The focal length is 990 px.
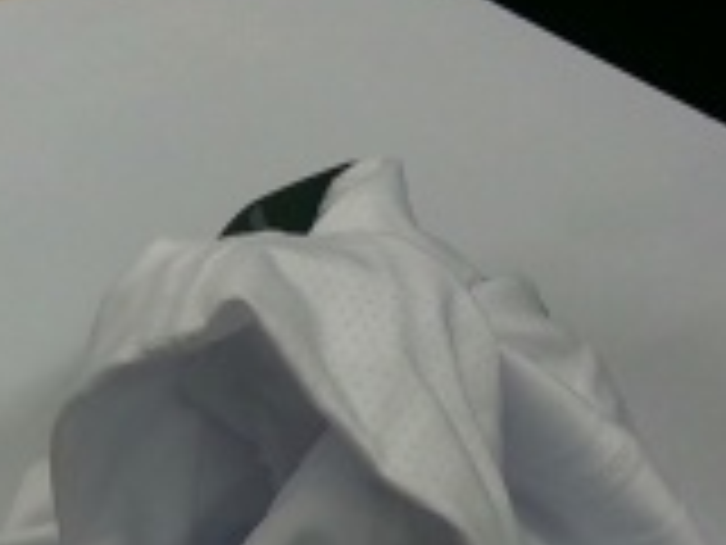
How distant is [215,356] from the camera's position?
15.2 centimetres

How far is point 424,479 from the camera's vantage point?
0.142 metres

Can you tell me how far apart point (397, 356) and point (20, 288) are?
19.3cm

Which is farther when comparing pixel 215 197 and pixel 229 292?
pixel 215 197

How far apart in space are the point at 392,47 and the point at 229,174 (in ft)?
0.588

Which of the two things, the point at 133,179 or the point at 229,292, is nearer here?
the point at 229,292

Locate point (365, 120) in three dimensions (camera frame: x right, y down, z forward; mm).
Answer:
(0, -71, 466)

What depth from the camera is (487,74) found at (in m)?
0.543

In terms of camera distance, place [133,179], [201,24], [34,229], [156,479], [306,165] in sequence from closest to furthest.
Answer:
[156,479] → [34,229] → [133,179] → [306,165] → [201,24]

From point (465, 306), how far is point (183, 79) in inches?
12.18

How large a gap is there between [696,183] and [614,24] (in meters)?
0.529

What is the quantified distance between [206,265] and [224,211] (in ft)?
0.728

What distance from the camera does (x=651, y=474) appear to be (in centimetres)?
21.1

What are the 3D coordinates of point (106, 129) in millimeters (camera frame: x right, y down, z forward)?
(-107, -59, 398)

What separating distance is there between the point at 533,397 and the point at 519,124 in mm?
323

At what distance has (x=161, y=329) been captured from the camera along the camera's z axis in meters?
0.146

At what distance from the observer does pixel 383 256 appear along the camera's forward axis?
0.172 m

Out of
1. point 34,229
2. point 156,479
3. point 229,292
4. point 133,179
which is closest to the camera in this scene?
point 229,292

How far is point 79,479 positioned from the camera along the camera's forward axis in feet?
0.511

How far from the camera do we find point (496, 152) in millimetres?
477

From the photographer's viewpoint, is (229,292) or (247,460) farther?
(247,460)

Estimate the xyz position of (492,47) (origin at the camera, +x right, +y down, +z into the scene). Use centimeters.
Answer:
(7.1, -12.7, 57.5)

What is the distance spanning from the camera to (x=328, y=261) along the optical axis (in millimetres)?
164
